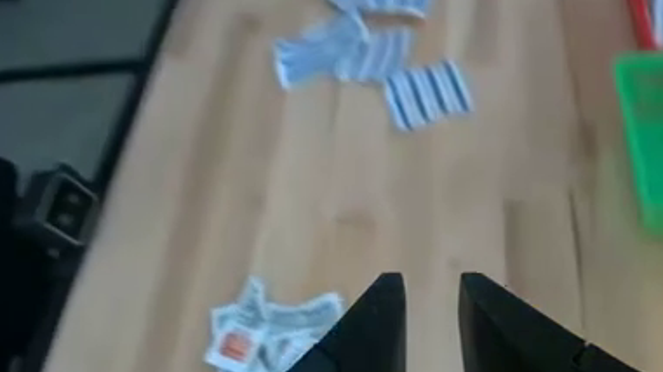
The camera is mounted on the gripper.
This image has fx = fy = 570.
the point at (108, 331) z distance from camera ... 16.2 in.
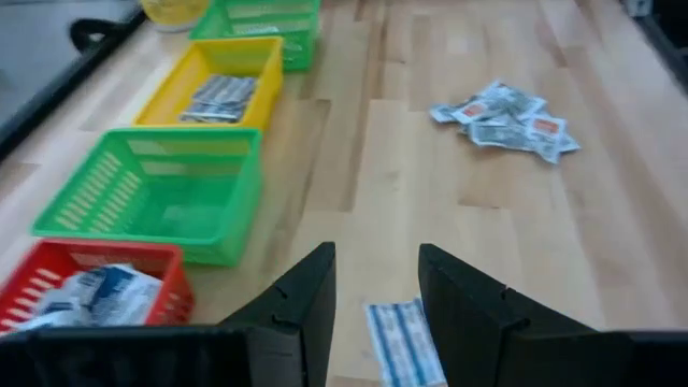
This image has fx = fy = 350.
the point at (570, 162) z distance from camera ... 12.1 in.
